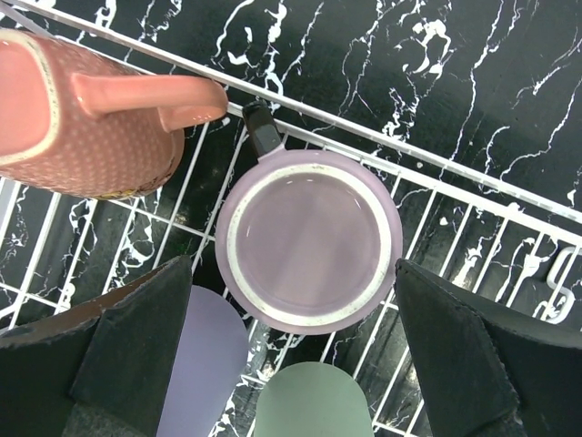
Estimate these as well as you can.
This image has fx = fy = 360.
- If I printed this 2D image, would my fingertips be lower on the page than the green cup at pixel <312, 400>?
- no
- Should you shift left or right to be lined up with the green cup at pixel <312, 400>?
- right
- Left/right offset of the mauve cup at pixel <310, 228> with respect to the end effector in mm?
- 9 millimeters to the right
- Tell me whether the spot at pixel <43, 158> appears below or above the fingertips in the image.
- above
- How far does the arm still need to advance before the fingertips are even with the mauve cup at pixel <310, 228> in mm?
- around 17 millimeters
